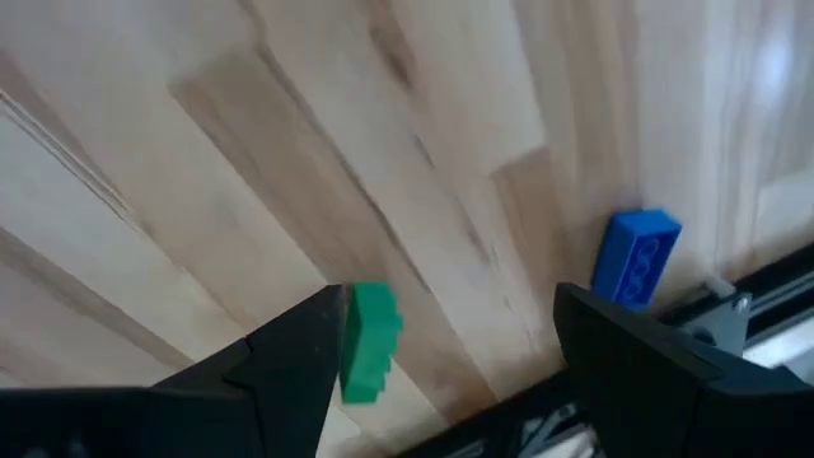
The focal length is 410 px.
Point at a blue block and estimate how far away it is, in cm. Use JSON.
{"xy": [642, 230], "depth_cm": 23.0}
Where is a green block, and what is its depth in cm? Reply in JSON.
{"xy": [374, 323], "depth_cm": 20.6}
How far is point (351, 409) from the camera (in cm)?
29.1
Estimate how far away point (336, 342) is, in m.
0.097
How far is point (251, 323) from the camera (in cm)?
22.4
